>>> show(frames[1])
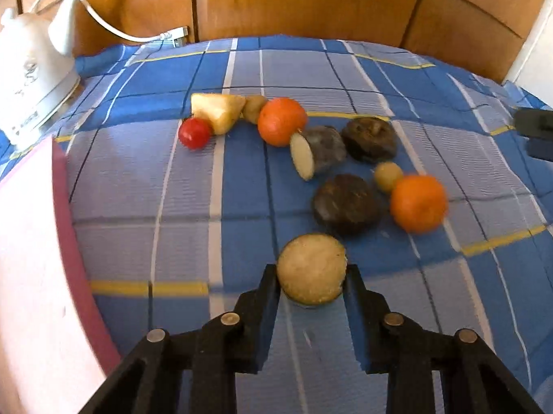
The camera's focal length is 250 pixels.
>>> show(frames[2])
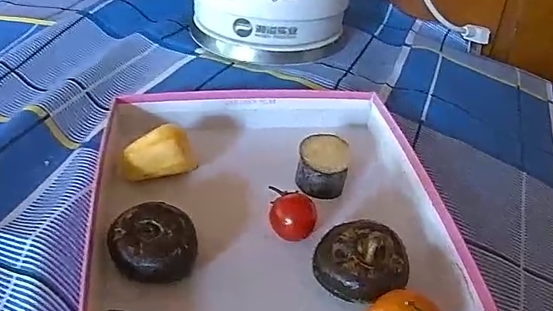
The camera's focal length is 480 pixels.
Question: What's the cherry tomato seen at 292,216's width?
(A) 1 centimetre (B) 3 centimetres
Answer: (B) 3 centimetres

